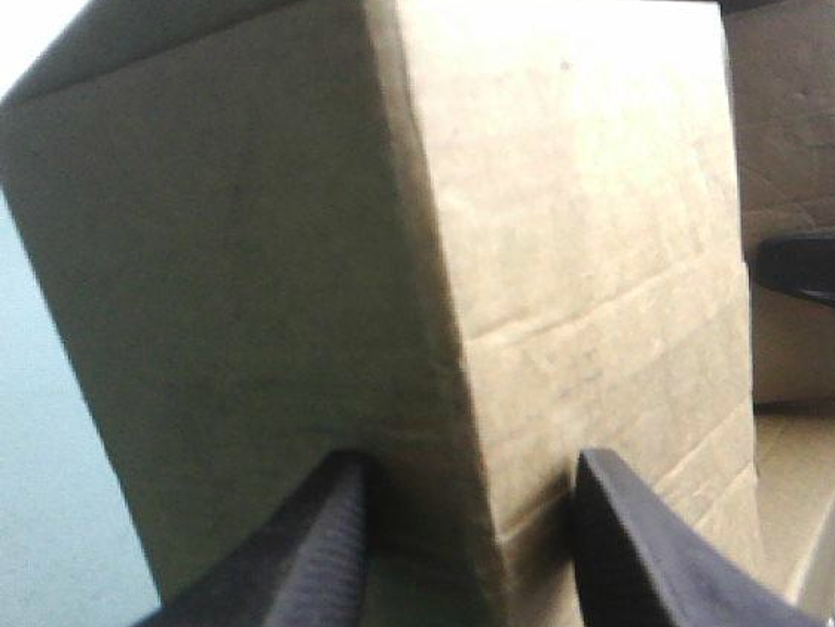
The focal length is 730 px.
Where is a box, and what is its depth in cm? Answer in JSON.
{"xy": [421, 231], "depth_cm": 9.8}
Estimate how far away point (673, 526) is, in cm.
9.1
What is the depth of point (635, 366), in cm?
14.7
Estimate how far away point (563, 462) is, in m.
0.125
